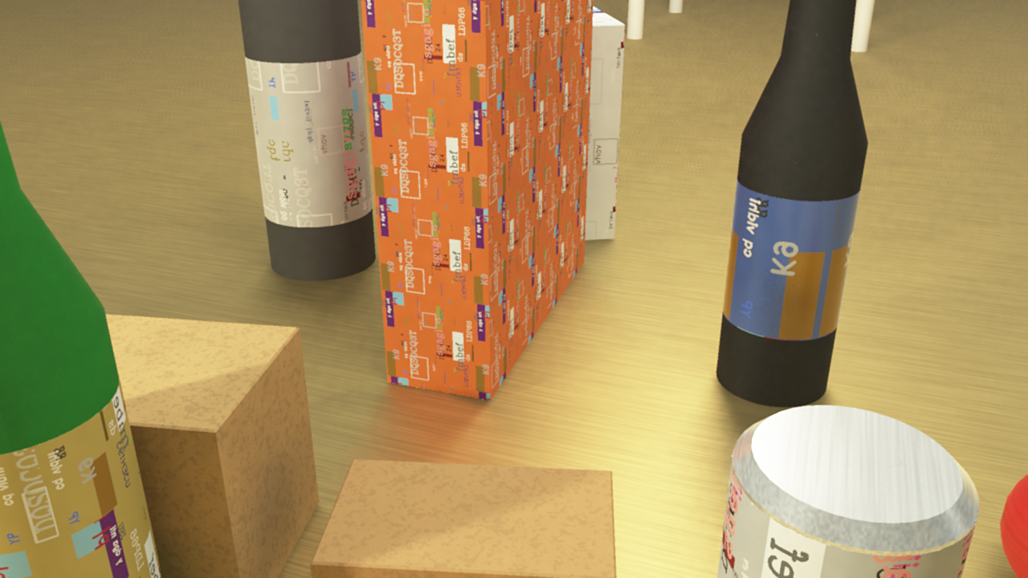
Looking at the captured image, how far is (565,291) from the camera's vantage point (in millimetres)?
603

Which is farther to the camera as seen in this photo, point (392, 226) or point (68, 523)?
point (392, 226)

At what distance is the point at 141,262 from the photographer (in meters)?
0.650

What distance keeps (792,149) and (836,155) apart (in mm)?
20

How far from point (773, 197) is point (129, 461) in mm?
305

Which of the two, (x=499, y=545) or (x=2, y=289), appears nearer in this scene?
(x=2, y=289)

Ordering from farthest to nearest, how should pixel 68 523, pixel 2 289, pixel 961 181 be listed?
1. pixel 961 181
2. pixel 68 523
3. pixel 2 289

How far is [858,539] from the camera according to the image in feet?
0.591

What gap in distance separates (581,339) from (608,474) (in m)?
0.193

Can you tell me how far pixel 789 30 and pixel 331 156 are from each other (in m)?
0.306

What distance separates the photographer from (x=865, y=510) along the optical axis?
18.4 centimetres

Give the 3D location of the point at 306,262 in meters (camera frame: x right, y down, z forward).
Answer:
(-0.144, -0.018, 0.614)

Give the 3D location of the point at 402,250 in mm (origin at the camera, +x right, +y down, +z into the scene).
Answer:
(-57, -20, 455)

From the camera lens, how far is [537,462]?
1.394 ft

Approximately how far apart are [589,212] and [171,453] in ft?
1.425

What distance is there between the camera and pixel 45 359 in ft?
0.768

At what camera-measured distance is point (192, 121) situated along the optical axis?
103.7cm

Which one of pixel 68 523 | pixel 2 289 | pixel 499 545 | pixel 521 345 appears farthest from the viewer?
pixel 521 345

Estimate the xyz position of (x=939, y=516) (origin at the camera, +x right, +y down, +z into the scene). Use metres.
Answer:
(0.088, 0.047, 0.183)

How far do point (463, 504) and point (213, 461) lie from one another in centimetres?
9.2

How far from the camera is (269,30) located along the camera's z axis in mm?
551

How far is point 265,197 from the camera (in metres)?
0.612
